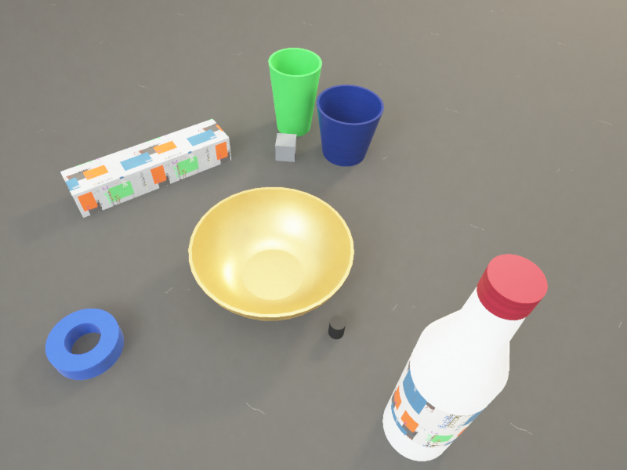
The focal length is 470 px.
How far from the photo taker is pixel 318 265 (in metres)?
0.508

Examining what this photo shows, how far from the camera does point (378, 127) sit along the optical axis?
68.4cm

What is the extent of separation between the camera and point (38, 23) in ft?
2.697

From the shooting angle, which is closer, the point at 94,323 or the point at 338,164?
the point at 94,323

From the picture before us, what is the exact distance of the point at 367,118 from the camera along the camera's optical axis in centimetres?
62.3

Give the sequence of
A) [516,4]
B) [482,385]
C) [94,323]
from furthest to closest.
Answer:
1. [516,4]
2. [94,323]
3. [482,385]

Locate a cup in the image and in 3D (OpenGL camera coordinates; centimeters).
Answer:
[295, 88], at (-2.3, 18.5, -59.1)

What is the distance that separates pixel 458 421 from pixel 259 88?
57.4cm

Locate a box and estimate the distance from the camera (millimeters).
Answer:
[146, 167], 551 millimeters

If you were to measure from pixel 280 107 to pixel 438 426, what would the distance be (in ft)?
1.456

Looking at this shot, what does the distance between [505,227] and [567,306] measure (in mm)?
116

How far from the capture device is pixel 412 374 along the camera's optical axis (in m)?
0.321

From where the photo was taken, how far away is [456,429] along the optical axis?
0.333 m

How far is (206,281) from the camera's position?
46.0 cm

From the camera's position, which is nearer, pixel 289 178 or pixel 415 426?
pixel 415 426

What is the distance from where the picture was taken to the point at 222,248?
0.506 metres

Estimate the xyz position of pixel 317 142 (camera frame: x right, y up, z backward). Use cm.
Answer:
(0.5, 12.9, -65.5)

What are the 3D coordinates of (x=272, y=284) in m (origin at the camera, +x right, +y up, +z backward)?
(-0.044, -0.053, -0.497)

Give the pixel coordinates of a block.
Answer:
[285, 147]

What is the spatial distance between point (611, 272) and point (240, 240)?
1.393ft
